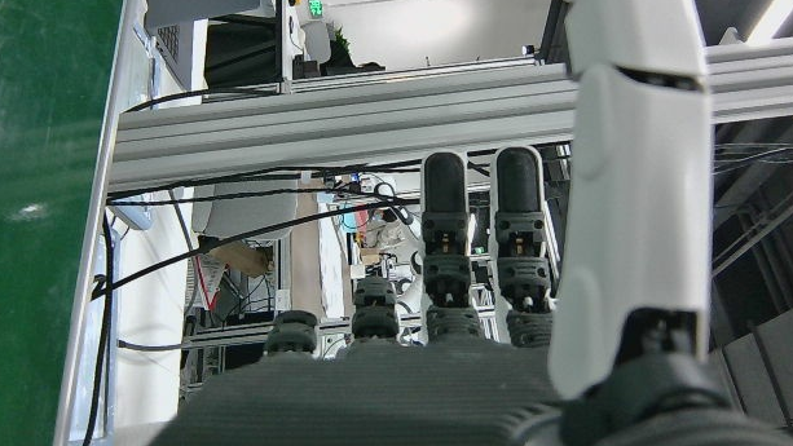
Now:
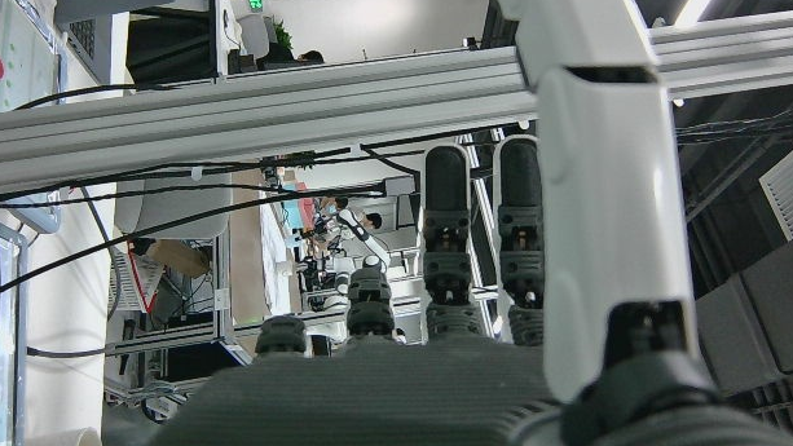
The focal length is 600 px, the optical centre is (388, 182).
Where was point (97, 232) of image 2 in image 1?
[178, 231]
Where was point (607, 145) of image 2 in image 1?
moved
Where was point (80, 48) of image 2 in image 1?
[166, 52]
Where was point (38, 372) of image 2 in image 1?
[125, 364]
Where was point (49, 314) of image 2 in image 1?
[135, 308]
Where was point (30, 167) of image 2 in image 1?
[149, 166]
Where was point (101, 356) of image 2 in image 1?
[178, 350]
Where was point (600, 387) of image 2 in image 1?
on the gripper
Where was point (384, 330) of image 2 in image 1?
on the gripper
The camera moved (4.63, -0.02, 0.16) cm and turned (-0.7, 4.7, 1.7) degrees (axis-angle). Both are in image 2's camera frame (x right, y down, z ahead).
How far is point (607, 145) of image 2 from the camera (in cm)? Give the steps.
In image 1: it moved, so can't triangulate
Estimated depth: about 8.6 cm
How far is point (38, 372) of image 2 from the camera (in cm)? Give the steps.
In image 1: (125, 364)
Lens distortion: small
Without the rotation = (125, 364) rotated by (0.7, -4.7, -1.7) degrees = (71, 372)
Disparity in x = 71 - 38 = 33 px
Pixels from centre = 71 - 388 = -317 px
Depth = (focal length * move right - pixels from centre * move ahead) / disparity = (600 * 4.63 - (-317) * 0.16) / 33 = (2778 - (-50.72)) / 33 = 2828.72 / 33 = 85.7 cm
